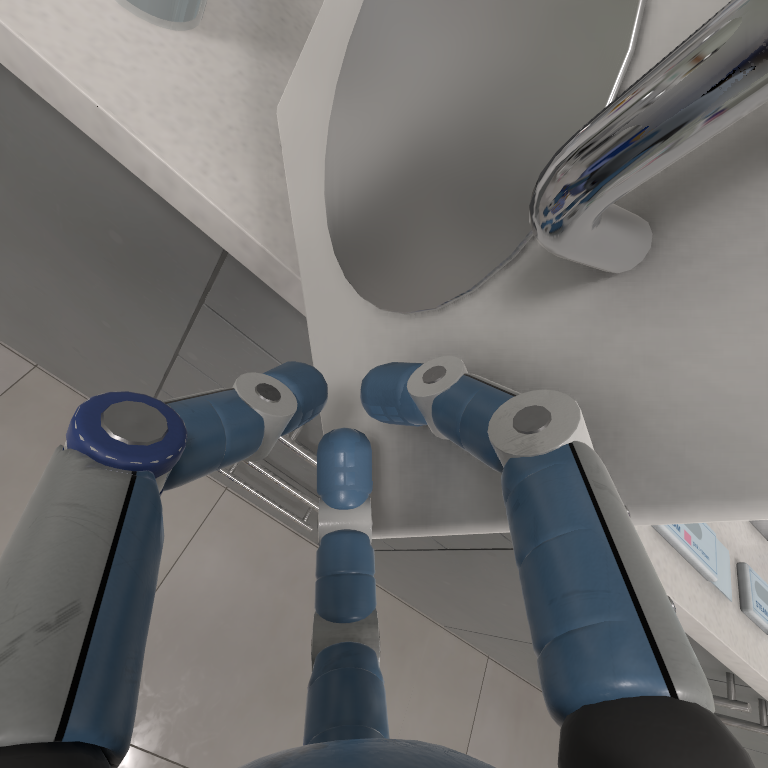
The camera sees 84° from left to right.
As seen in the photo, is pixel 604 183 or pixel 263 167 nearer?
pixel 604 183

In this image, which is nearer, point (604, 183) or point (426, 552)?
point (604, 183)

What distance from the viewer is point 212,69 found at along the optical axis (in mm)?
303

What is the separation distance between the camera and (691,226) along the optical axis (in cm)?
8.0

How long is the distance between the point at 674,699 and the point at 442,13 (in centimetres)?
17.3

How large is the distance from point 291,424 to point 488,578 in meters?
0.71

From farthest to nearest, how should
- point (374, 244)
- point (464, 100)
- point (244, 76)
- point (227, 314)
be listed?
1. point (227, 314)
2. point (244, 76)
3. point (374, 244)
4. point (464, 100)

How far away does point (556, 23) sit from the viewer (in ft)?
0.33

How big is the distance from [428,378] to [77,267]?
20.82 inches

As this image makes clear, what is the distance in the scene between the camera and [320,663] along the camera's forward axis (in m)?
0.11

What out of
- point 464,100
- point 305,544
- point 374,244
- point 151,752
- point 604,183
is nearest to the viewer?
point 604,183

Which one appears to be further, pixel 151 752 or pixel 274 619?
pixel 274 619

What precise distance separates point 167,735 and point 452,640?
31.22 inches

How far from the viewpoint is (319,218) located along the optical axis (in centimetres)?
20.5

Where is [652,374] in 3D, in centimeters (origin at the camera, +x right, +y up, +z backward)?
(5.4, 0.2, -8.6)

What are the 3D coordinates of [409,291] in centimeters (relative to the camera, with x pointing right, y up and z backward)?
(0.9, 3.2, -14.6)

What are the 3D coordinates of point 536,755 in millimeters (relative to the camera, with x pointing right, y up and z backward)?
(485, -1182, -1354)

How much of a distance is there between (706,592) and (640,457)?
1.712ft

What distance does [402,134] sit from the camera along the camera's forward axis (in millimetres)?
149

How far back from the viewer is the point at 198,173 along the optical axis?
0.886 feet

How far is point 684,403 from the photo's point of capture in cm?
8.1

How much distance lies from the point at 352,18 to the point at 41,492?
0.692ft

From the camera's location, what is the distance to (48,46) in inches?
9.49
